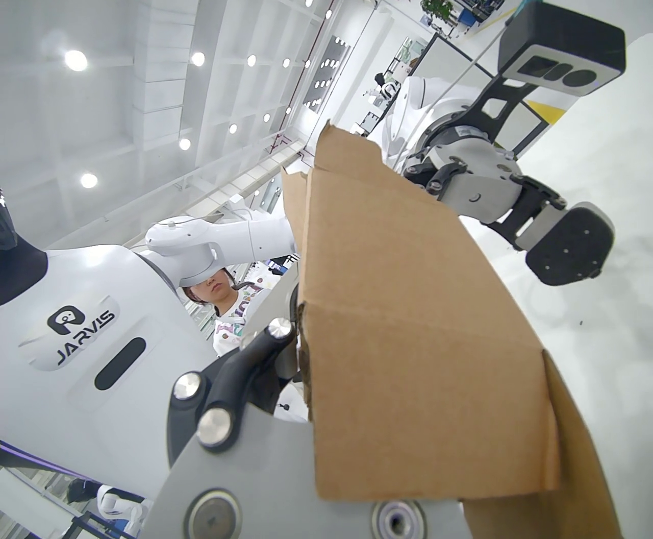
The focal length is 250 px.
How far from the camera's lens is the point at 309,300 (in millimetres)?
63

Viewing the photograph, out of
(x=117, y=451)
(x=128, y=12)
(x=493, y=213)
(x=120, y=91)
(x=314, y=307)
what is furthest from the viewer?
(x=120, y=91)

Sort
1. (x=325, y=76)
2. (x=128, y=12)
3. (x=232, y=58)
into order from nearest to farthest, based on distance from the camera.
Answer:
(x=128, y=12), (x=232, y=58), (x=325, y=76)

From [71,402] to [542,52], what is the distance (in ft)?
1.62

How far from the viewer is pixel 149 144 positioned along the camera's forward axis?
14.215 feet

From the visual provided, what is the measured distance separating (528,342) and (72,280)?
0.44 m

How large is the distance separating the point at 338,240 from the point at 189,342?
1.248ft

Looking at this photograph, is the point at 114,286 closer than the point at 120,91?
Yes

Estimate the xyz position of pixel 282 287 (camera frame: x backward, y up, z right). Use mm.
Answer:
(-105, -13, -17)

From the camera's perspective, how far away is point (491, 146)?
0.668ft

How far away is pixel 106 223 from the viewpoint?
13.529 feet

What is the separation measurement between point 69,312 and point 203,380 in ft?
1.05

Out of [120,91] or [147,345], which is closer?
[147,345]

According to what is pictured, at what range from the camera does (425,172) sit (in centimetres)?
19.6

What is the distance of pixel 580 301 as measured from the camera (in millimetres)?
236

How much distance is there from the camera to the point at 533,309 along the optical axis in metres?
0.28

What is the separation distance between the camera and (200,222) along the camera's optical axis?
0.49 metres

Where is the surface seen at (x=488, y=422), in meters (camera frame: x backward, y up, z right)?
(-0.062, -0.046, 0.046)

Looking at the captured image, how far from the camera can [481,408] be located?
63mm

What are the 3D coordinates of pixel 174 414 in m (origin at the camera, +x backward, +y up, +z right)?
(-0.062, -0.043, -0.040)

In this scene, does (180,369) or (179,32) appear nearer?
(180,369)

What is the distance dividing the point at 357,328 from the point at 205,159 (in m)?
6.44
